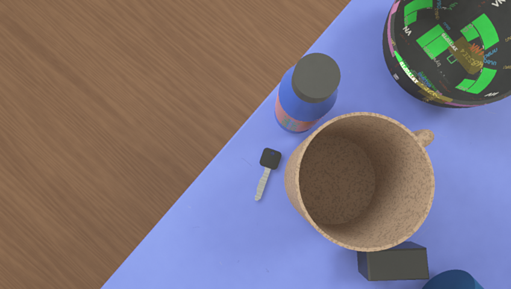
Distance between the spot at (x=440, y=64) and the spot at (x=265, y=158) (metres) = 0.20 m
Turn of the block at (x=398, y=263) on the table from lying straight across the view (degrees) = 2°
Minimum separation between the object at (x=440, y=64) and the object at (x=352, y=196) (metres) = 0.03 m
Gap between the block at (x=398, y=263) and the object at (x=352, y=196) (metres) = 0.02 m
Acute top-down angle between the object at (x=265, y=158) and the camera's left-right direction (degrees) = 71°
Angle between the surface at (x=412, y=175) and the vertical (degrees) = 0°
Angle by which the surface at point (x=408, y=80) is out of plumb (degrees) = 2°
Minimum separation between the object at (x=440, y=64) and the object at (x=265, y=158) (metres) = 0.12 m
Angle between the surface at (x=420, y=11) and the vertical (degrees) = 43°
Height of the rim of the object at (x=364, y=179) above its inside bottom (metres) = 0.09 m
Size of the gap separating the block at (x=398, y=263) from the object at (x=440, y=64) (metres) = 0.12 m
